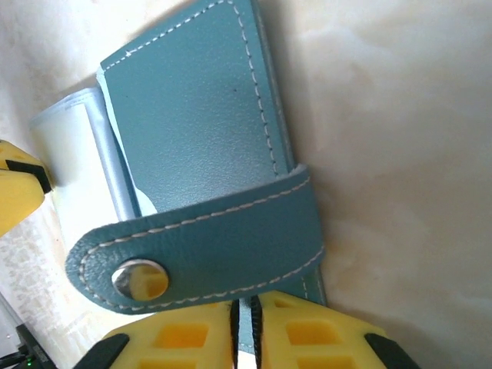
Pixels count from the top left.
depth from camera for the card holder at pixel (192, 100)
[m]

Around 0.076 meters.

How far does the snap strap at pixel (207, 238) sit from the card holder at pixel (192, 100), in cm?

Around 3.8 centimeters.

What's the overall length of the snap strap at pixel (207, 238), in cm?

Around 5.1 centimeters.

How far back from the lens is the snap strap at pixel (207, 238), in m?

Around 0.057 meters.

